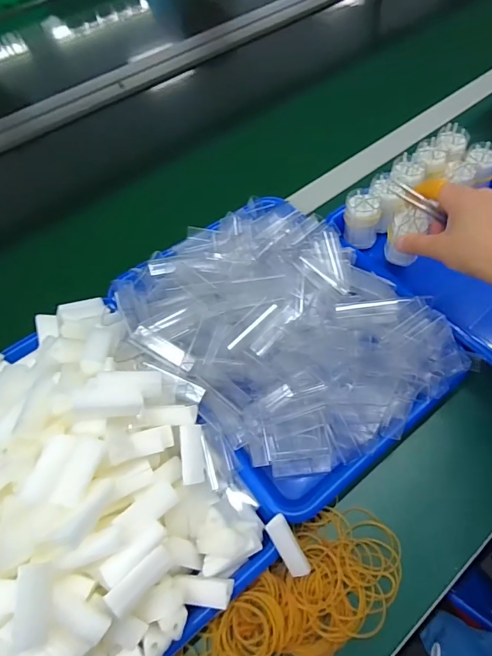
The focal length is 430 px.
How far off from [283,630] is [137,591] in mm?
115

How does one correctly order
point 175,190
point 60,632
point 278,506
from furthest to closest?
point 175,190 > point 278,506 > point 60,632

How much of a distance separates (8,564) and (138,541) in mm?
79

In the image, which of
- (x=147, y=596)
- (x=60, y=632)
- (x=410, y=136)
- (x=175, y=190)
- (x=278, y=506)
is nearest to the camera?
(x=60, y=632)

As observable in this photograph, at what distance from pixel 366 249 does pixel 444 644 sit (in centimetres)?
45.0

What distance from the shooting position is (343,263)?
42.3 cm

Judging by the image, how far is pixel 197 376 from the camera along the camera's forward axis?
1.218 ft

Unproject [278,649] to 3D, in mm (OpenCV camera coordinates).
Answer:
(25, 242, 314)

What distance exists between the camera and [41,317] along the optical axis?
17.49 inches

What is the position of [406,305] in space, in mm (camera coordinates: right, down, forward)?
(157, -21, 400)

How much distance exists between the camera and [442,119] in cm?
65.5

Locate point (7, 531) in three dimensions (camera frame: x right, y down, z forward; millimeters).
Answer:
(-152, 133, 296)

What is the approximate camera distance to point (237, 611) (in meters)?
0.34

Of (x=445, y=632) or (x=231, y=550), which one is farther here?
(x=445, y=632)

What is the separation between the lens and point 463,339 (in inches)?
16.25

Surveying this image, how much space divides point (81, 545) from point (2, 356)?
259 millimetres

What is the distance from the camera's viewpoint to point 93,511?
29.0cm

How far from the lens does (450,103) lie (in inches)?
26.36

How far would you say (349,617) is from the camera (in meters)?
0.32

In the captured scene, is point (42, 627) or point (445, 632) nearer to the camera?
point (42, 627)

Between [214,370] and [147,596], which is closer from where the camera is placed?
[147,596]

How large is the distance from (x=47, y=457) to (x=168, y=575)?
12.4cm

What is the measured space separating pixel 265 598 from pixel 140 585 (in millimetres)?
100
